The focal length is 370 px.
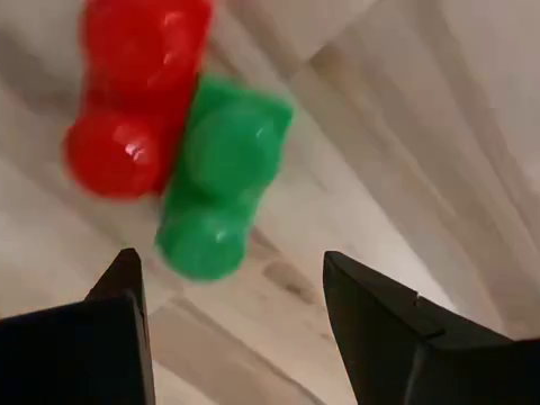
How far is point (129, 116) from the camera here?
0.096 m

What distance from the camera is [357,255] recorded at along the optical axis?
0.165 metres

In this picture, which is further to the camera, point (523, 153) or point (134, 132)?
point (523, 153)

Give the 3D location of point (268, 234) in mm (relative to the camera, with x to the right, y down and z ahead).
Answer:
(-1, 14, 156)

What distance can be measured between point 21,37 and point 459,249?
19.1cm

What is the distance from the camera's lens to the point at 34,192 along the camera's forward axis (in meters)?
0.137

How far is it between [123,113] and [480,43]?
122mm

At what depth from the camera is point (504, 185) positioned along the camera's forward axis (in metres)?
0.157

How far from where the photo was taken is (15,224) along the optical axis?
14.1cm

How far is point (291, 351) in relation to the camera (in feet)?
0.614

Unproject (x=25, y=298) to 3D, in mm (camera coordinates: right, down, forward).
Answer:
(-112, 44, 157)

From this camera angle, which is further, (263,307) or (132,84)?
(263,307)

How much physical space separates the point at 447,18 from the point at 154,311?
0.542 feet

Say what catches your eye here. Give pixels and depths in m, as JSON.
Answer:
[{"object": "green brick", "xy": [215, 187], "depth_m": 0.101}, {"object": "red brick", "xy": [134, 101], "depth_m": 0.095}]

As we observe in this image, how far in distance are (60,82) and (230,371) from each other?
0.156m

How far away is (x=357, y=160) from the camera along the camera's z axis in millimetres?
145

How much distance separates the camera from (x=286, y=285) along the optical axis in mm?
168

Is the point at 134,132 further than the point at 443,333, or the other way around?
the point at 134,132
